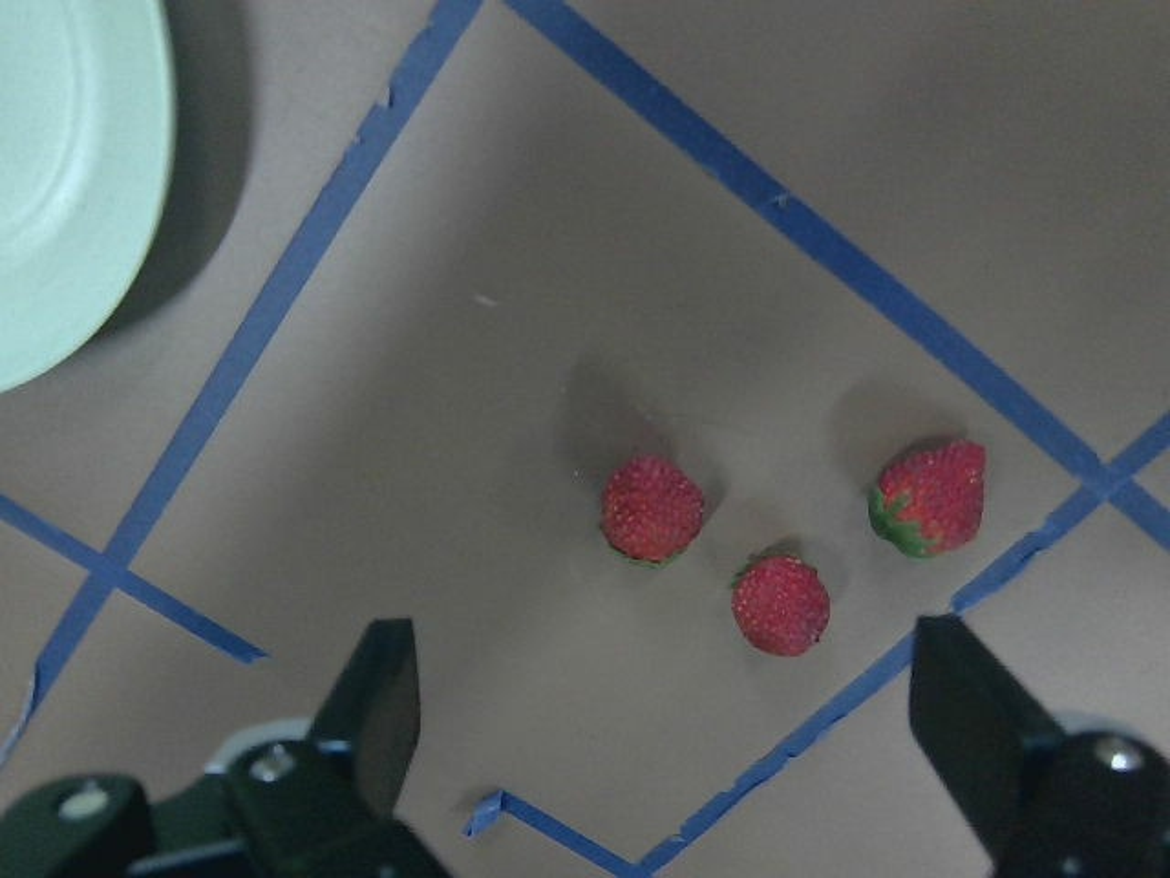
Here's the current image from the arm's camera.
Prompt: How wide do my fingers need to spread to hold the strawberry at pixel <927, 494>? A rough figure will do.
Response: The breadth of the strawberry at pixel <927, 494> is about 3 cm.

